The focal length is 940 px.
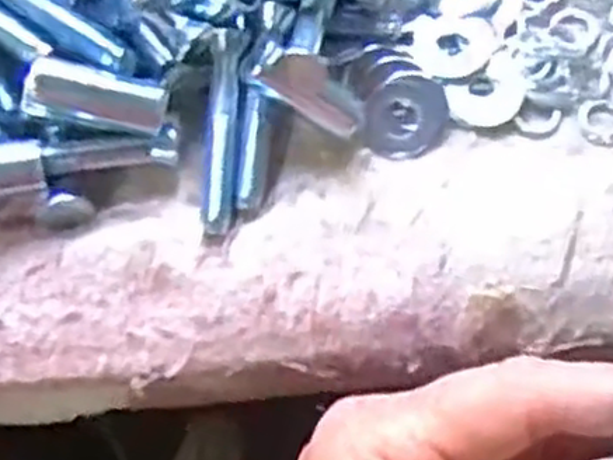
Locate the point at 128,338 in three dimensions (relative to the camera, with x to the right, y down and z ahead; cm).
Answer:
(-4.6, 2.8, 25.9)

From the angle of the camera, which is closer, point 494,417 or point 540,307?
point 494,417

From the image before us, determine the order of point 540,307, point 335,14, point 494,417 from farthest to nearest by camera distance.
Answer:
1. point 335,14
2. point 540,307
3. point 494,417

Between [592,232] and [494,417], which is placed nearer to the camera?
[494,417]

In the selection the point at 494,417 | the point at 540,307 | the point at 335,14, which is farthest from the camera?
the point at 335,14

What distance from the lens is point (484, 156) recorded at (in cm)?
26.2

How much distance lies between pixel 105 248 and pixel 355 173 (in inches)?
2.74

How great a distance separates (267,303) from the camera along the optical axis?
9.90 inches

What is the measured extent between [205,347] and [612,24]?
0.492ft

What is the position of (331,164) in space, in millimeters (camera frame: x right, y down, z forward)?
(7, -18, 265)

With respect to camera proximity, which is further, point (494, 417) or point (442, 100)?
point (442, 100)

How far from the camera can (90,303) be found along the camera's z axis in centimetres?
26.0

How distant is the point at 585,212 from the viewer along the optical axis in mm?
249

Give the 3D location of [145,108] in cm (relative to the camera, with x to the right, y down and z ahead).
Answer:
(-4.2, -3.3, 25.9)

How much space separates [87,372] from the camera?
0.844 ft

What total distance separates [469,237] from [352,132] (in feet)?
0.147

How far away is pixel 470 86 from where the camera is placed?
26.6 cm

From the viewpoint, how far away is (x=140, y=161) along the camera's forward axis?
0.268 meters

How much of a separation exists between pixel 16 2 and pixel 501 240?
145 millimetres

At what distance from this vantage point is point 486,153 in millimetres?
262

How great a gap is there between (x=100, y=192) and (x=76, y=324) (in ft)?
0.119

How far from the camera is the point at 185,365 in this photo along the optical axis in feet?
0.840

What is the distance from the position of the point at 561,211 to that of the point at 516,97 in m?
0.037
